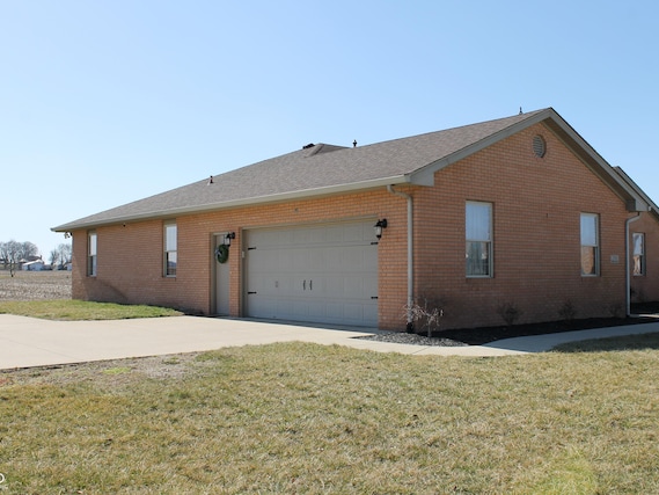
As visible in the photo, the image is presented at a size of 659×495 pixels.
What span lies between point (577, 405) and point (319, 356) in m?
3.57

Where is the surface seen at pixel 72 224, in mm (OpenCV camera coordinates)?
(-9570, -862, 25087)

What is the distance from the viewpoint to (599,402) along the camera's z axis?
6.39 meters

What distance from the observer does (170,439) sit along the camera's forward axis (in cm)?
535

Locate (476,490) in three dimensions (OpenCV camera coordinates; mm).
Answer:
(984, 1627, 4454)

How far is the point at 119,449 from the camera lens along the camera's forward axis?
16.9ft

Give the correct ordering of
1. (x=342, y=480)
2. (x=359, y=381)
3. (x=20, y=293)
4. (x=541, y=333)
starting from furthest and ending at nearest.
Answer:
(x=20, y=293)
(x=541, y=333)
(x=359, y=381)
(x=342, y=480)

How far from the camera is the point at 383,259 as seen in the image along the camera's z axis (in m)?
13.0

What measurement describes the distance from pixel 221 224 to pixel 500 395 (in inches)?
472

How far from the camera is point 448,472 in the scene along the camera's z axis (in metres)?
4.75

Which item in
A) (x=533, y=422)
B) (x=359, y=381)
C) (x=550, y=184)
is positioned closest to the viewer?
(x=533, y=422)

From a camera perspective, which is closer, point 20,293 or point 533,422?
point 533,422

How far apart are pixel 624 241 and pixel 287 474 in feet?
50.1

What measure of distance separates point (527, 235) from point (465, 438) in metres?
10.1

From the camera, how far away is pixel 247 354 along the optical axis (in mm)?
9110

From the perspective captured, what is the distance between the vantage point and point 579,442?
5328 mm

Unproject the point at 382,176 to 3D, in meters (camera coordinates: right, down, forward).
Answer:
(1.00, -1.32, 12.51)

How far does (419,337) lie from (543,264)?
16.5ft

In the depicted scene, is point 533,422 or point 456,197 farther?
point 456,197

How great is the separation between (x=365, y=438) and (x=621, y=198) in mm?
14390

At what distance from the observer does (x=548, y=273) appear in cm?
1525

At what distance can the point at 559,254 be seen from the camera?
51.1ft

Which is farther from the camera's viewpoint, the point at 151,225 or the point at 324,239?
the point at 151,225
